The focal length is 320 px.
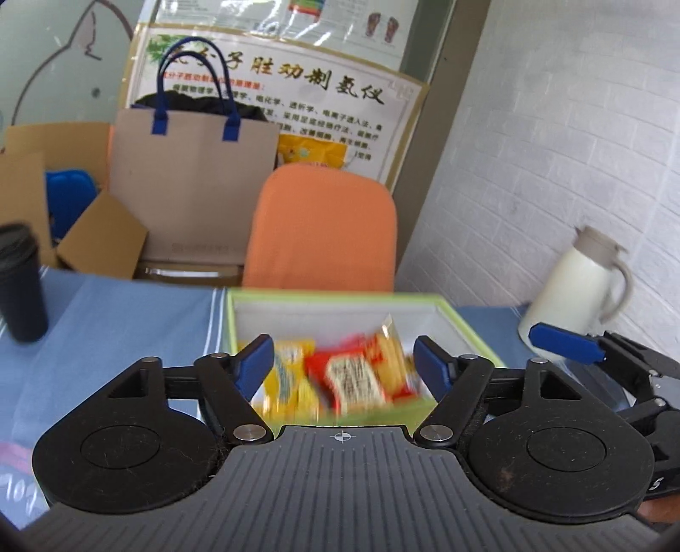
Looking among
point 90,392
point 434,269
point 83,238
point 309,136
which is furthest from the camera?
point 434,269

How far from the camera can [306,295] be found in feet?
1.14

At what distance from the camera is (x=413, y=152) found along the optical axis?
1.07 m

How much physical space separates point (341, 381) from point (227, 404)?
235 mm

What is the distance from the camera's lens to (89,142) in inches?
19.88

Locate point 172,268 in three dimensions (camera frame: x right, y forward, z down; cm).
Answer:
(-44.3, 71.5, 0.6)

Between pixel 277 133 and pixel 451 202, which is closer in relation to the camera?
pixel 277 133

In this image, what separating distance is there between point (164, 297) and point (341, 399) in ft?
0.93

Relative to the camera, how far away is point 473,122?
921 mm

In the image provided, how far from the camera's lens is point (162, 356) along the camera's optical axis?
30.3 cm

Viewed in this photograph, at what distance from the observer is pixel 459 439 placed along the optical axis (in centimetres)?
6.0

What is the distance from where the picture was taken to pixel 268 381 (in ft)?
0.95

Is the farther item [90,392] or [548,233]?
[548,233]

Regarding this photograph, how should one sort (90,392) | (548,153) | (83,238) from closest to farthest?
(90,392), (83,238), (548,153)

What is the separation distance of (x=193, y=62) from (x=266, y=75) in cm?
23.4

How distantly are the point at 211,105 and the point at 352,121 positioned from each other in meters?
0.46

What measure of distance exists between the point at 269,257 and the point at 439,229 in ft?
2.07

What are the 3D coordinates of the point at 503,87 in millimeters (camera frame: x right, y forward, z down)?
(483, 781, -551)

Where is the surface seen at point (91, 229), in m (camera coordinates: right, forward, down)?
(-0.488, 0.455, -0.068)

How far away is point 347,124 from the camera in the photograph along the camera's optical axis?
950 mm

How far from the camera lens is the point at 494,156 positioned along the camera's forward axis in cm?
83.7

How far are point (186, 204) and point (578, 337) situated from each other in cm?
77.9

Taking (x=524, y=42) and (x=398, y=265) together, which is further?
(x=398, y=265)
